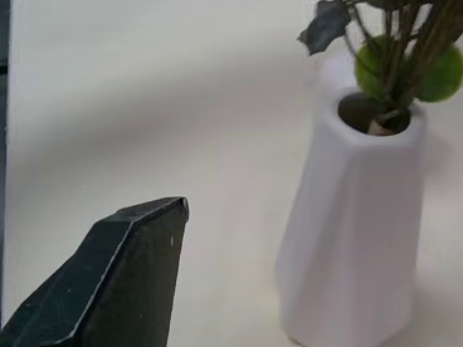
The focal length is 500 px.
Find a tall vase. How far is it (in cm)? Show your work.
Position in the image: (347, 252)
Opposite edges: (289, 219), (418, 230)
Apparent span = √((418 - 289)² + (230 - 219)²) = 129 px
Real span ≈ 6.3 cm
Distance = focal length · real span / apparent span = 500 · 6.3 / 129 = 24.4 cm
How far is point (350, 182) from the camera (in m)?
0.201
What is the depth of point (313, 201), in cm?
22.2
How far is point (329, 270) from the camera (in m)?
0.234
